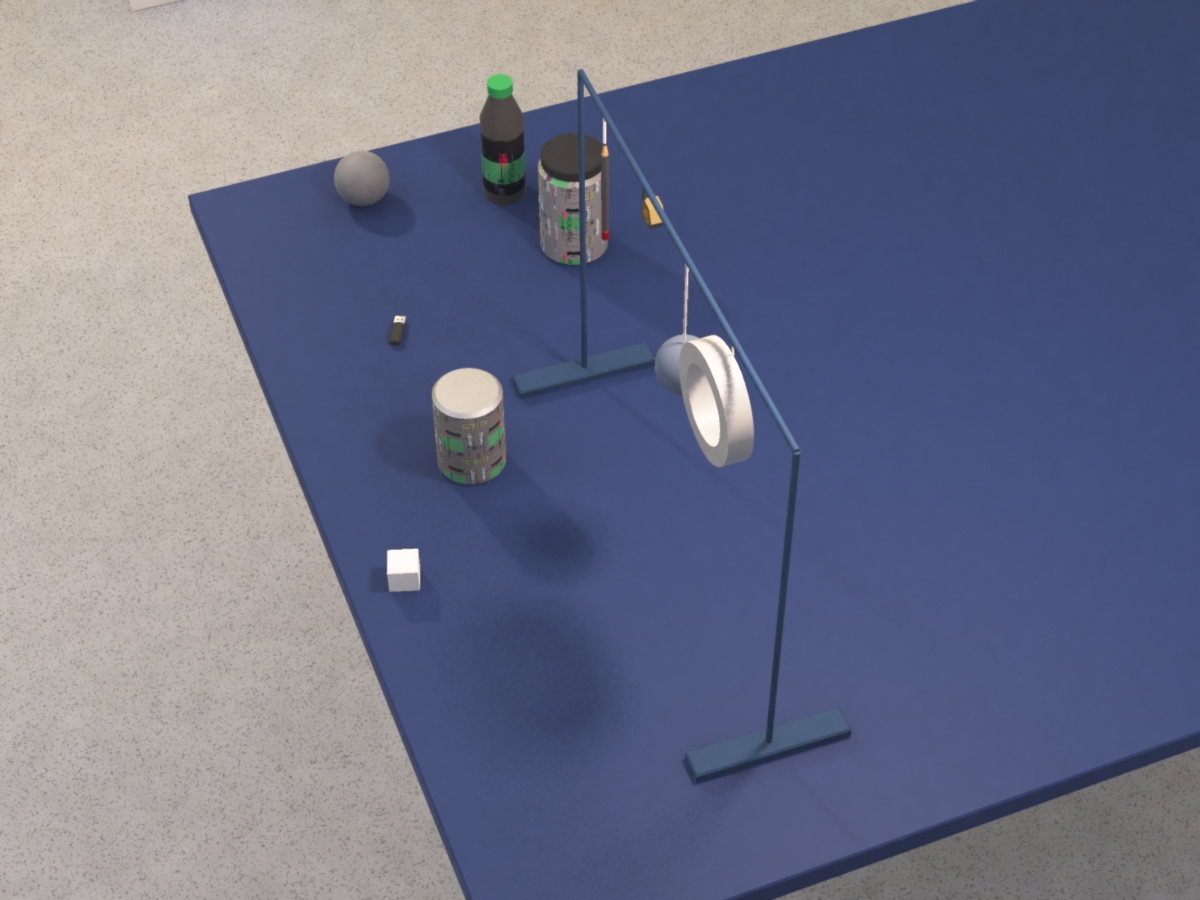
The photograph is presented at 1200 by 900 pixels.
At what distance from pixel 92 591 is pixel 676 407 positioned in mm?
1273

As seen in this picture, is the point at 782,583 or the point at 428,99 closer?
the point at 782,583

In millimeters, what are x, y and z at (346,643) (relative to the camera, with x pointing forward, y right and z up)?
(3135, -381, -291)

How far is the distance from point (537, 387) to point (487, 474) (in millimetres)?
142

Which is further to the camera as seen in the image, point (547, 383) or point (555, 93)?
point (555, 93)

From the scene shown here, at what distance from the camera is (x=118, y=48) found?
4145mm

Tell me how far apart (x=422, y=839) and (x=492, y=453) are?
0.891 meters

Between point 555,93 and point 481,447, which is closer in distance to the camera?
point 481,447

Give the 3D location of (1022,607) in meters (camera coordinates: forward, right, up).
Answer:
(2.116, 0.429, -0.160)

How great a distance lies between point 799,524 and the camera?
2.192m

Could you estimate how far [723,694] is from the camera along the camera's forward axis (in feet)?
6.704

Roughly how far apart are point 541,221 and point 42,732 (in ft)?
3.808

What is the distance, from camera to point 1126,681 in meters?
2.052

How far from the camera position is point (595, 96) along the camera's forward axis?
200.6 centimetres

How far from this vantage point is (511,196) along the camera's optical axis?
2534mm

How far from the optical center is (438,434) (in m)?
2.195

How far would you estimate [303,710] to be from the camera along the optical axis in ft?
10.011
